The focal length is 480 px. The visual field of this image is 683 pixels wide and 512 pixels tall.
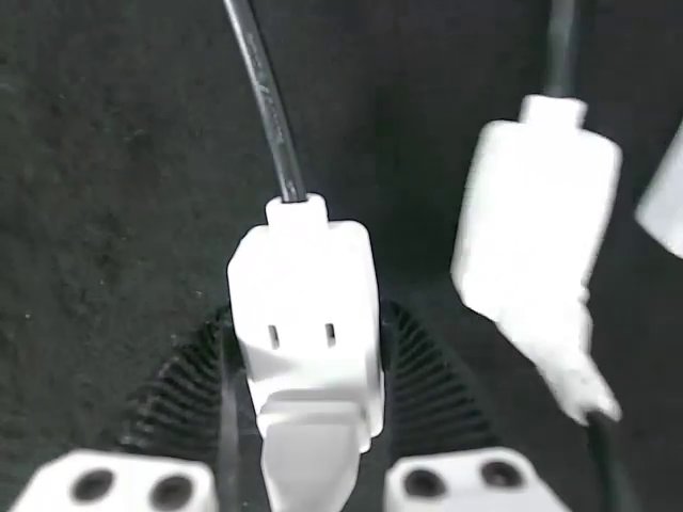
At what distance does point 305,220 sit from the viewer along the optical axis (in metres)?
0.10

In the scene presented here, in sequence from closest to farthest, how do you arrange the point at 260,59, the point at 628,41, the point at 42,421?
the point at 260,59 → the point at 628,41 → the point at 42,421

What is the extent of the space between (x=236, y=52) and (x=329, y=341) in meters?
0.08

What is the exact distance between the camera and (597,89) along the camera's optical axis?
0.407 ft

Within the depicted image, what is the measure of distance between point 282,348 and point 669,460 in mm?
155

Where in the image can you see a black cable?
[260, 96]

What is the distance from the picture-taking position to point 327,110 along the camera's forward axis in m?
0.13

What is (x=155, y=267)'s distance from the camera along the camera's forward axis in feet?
0.50

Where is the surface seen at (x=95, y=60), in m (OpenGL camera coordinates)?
(-0.063, 0.050, -0.129)

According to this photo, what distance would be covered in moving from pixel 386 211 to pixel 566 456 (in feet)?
0.37

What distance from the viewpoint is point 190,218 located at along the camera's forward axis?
146 mm

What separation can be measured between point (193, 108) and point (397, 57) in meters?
0.06

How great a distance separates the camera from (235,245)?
14.9 cm

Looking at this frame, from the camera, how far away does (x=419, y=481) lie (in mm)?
75

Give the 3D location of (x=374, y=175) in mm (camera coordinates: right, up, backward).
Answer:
(11, 21, -137)

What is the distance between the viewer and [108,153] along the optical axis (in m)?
0.14

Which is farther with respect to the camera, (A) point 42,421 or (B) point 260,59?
(A) point 42,421

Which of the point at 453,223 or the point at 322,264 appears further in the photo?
the point at 453,223

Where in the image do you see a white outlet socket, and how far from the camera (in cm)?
[308, 308], 10.6 cm
